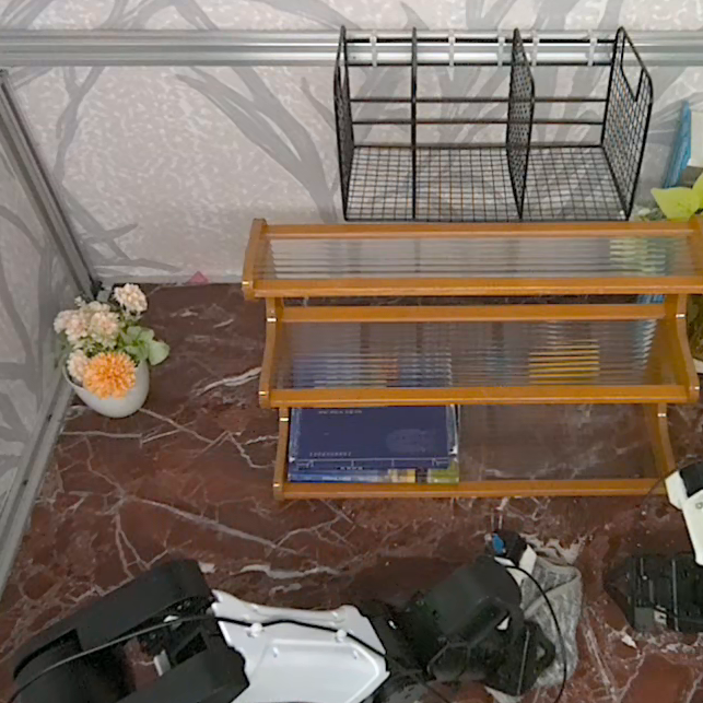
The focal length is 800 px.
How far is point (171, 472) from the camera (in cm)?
102.3
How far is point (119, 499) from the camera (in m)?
0.998
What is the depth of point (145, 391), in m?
1.075
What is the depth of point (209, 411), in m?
1.085
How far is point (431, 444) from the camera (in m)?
0.996
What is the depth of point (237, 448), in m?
1.049
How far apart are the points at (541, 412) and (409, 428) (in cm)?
19.4
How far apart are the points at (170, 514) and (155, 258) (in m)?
0.440
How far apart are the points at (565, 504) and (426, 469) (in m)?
0.178
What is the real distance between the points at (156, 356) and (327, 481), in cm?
27.7
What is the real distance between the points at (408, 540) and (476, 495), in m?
0.102
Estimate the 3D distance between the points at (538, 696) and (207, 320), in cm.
69.8
